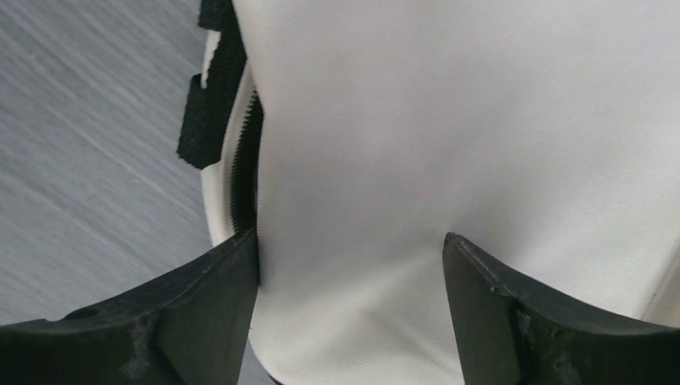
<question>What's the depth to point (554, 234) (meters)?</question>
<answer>I'd say 0.138m.</answer>
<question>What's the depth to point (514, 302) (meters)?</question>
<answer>I'd say 0.082m.</answer>
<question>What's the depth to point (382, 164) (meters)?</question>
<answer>I'd say 0.131m.</answer>
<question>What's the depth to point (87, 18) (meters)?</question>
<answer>I'd say 0.156m.</answer>
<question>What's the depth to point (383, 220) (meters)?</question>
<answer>I'd say 0.138m.</answer>
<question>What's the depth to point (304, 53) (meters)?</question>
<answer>I'd say 0.118m.</answer>
